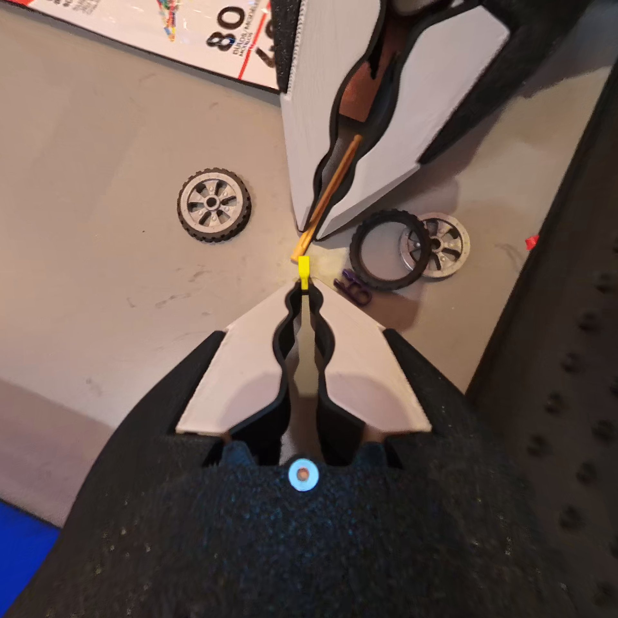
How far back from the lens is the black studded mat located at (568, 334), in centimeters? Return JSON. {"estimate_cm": 12.7}
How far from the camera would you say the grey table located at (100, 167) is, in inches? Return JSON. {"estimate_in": 6.7}
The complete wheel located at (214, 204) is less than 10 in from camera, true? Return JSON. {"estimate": true}
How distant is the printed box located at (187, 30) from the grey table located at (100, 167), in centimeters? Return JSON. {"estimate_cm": 10.8}
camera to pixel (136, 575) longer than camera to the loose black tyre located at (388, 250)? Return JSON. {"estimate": false}
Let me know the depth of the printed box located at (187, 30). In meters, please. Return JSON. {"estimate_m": 0.173}
